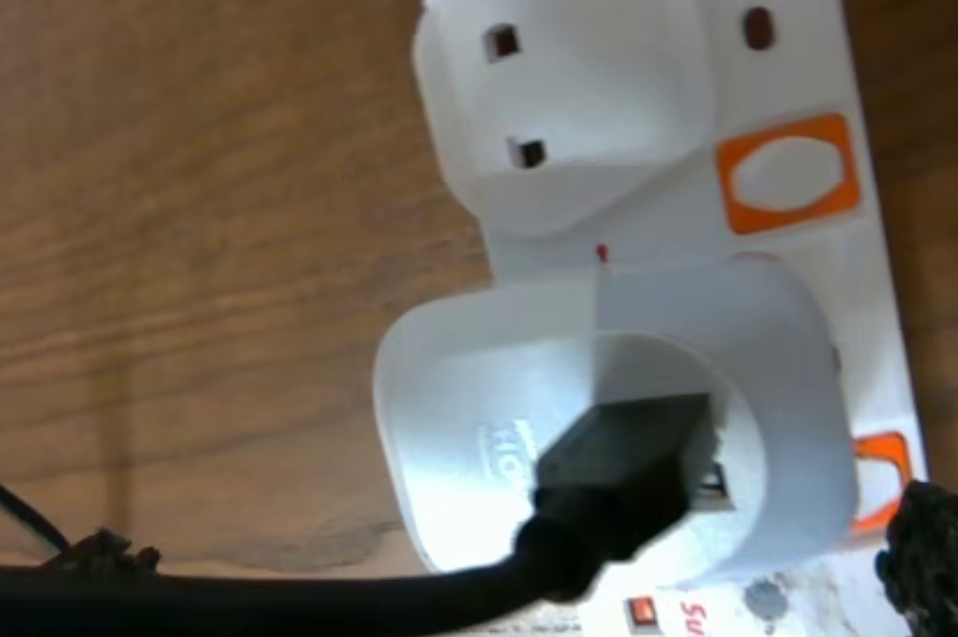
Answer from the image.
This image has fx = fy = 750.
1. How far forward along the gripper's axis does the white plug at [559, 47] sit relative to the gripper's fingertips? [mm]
58 millimeters.
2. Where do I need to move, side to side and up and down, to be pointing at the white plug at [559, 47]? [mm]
12 millimeters right; 58 millimeters up.
